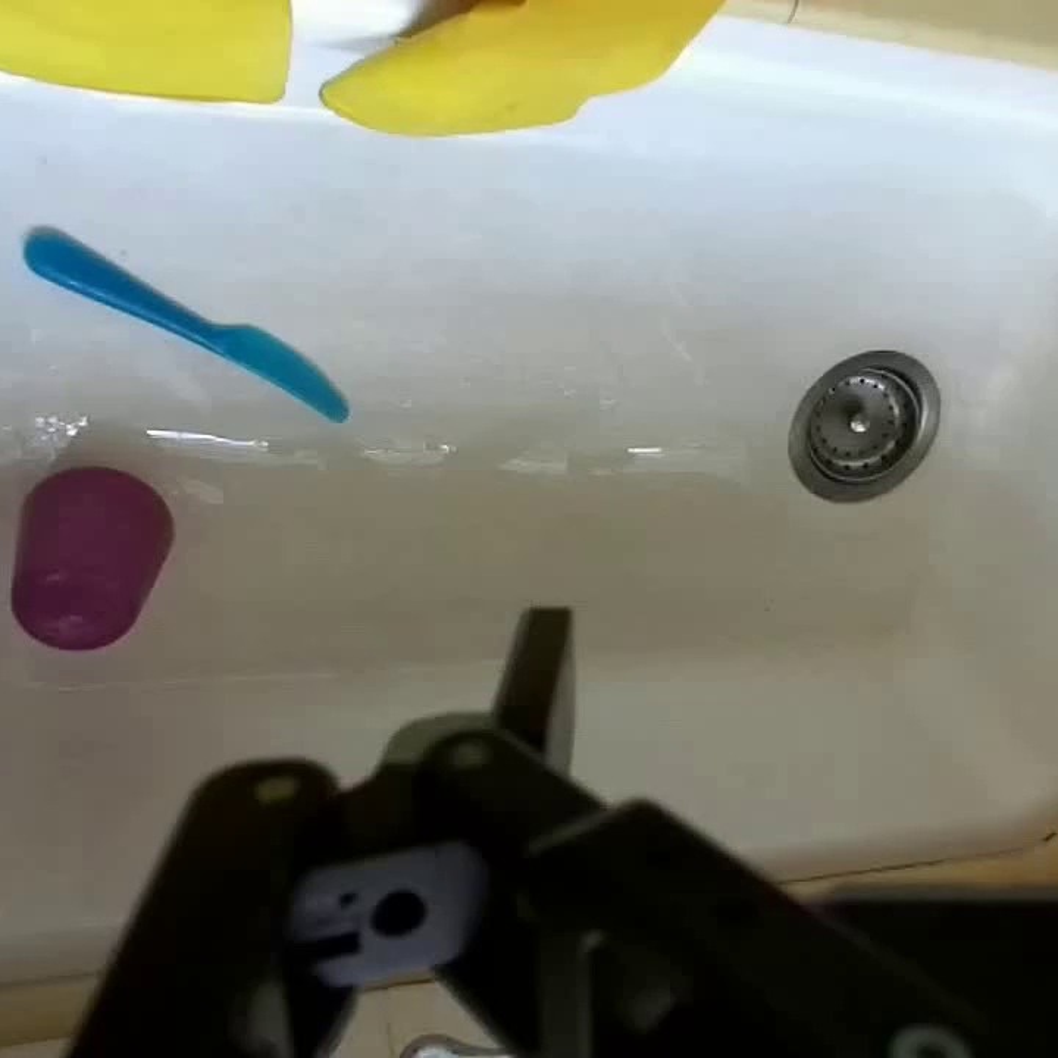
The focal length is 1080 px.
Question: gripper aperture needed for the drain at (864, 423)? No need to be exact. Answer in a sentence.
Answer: The breadth of the drain at (864, 423) is about 11 cm.

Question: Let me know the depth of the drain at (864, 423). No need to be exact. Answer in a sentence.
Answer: Measured from the camera, the drain at (864, 423) is 74 cm away.

